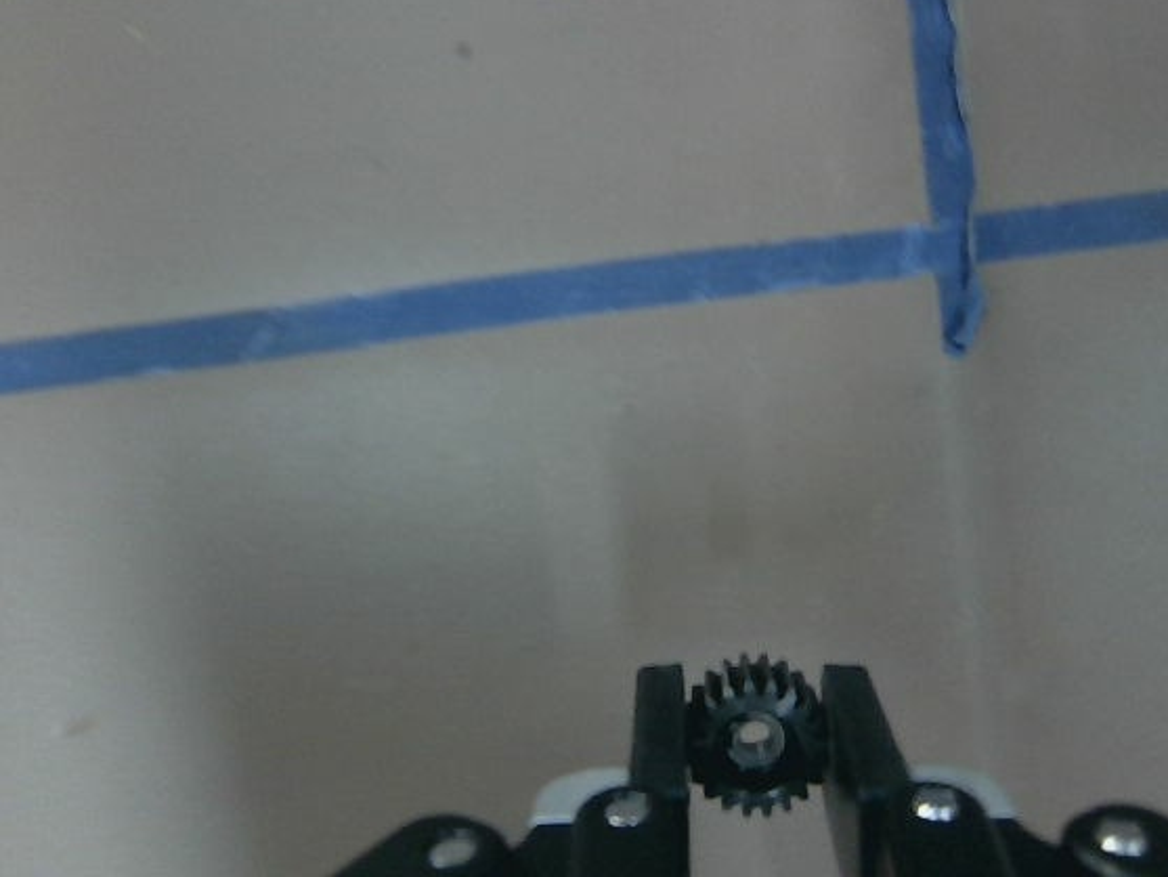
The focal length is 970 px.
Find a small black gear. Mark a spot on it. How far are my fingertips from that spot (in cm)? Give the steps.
Where the fingertips would meet: at (752, 726), depth ≈ 16.0 cm
Small black gear: at (751, 718), depth ≈ 14.0 cm
Forward = object depth - fingertip depth = 14.0 - 16.0 = -2.0 cm
Right of the fingertips ≈ -0.2 cm
Down from the fingertips ≈ -0.8 cm
Distance = sqrt(forward^2 + right^2 + down^2) = sqrt((-2.0)^2 + (-0.2)^2 + (-0.8)^2) = 2.2 cm
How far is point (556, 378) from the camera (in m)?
0.195
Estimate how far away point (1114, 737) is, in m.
0.206
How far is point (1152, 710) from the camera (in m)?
0.206
